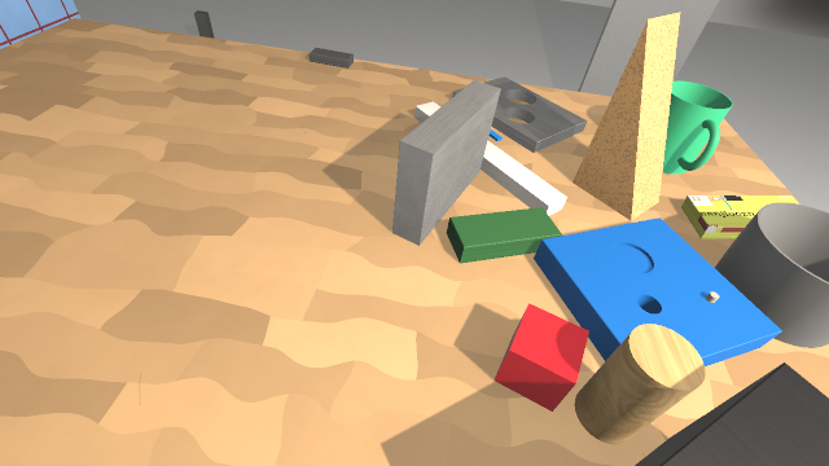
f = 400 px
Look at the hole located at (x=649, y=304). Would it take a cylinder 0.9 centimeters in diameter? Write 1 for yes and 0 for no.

1

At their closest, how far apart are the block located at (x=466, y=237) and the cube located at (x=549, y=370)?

about 8.0 centimeters

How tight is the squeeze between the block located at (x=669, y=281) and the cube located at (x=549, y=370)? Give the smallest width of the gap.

about 3.1 centimeters

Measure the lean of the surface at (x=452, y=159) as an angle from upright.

about 0°

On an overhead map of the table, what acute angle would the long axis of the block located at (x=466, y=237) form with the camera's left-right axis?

about 15°

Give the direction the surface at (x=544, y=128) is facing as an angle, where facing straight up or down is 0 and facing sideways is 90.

about 0°

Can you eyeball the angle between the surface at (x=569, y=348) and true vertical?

about 90°

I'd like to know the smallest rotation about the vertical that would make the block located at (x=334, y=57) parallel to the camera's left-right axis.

about 11°

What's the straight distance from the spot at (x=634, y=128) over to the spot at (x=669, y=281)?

about 15.6 centimeters

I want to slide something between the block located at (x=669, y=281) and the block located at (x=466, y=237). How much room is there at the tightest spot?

about 0.4 centimeters

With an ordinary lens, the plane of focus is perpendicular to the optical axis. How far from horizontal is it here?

about 46°

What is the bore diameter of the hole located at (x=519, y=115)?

about 4.4 centimeters

